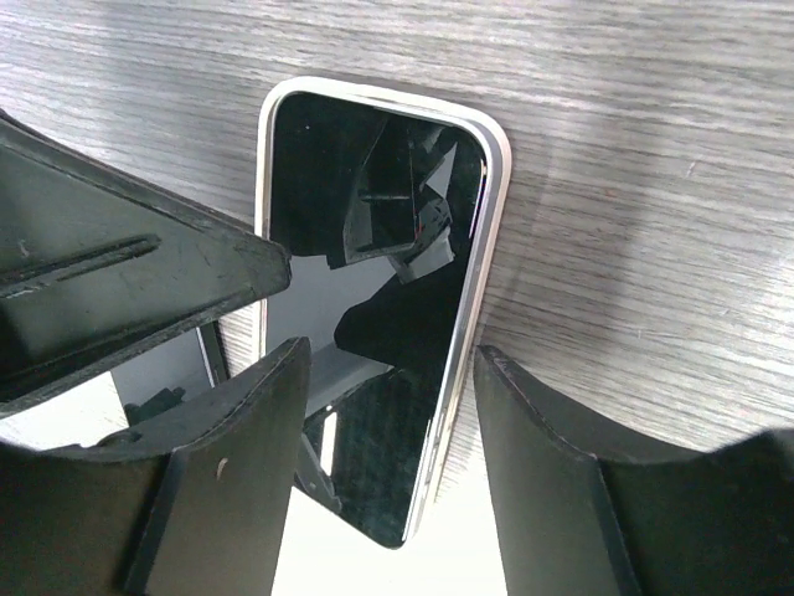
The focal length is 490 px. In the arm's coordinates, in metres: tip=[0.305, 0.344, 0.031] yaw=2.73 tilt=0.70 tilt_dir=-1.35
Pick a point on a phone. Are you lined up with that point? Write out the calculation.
Phone: pixel (381, 183)
Where the gripper would land, going straight down: (389, 356)
Error right in the image ~ -0.002 m
Error up in the image ~ 0.052 m
Image right, in the arm's axes = (cos(yaw), sin(yaw)) = (cos(2.73), sin(2.73)) = (-0.916, 0.400)
Image up, in the arm's axes = (-sin(yaw), cos(yaw)) = (-0.400, -0.916)
Move = error right * image right + error up * image up = -0.002 * (-0.916, 0.400) + 0.052 * (-0.400, -0.916) = (-0.019, -0.048) m
Target = tip + move = (0.305, 0.344) + (-0.019, -0.048) = (0.286, 0.296) m
Distance to move = sqrt((-0.019)**2 + (-0.048)**2) = 0.052 m
Lined up (within 0.02 m)? 0.052 >= 0.02, so no
